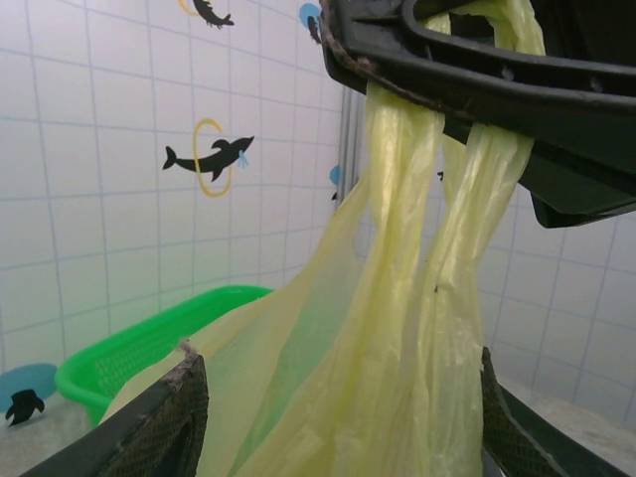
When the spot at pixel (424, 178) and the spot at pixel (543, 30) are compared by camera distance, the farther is the spot at pixel (543, 30).
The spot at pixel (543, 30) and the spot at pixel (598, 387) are 72.2 cm apart.
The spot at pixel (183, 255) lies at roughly 64.6 cm from the camera.
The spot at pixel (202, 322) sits 64.5 cm from the camera.
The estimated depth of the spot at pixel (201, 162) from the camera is 64.0 cm.
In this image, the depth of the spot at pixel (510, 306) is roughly 70.8 cm.
